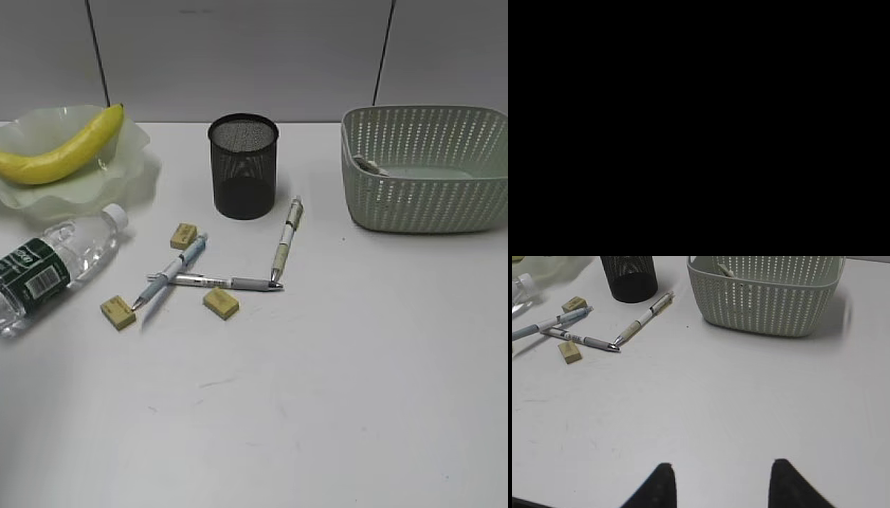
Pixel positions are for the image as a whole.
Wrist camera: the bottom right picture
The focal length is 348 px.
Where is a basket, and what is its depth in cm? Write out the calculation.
Pixel: (764, 299)
Endpoints: (695, 296), (831, 296)
Size in the image = 831 - 695 = 136 px
Physical size ≈ 18.4 cm
Depth = focal length · physical size / size in the image = 348 · 18.4 / 136 = 47.1 cm
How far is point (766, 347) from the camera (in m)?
0.496
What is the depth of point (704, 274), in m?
0.452
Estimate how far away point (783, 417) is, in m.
0.417
